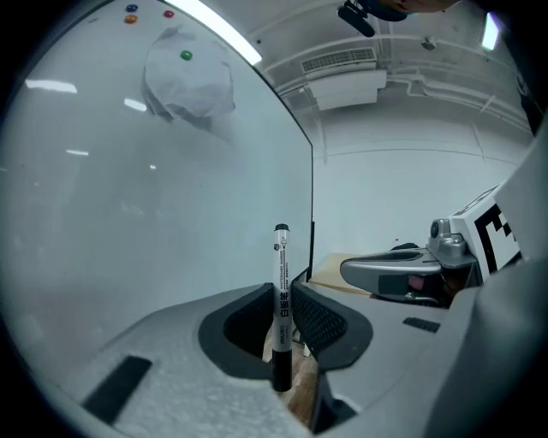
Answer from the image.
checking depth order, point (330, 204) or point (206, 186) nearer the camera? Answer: point (206, 186)
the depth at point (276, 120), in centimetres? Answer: 48.4
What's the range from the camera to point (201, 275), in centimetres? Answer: 24.8
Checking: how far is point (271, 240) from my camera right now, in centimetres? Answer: 46.8
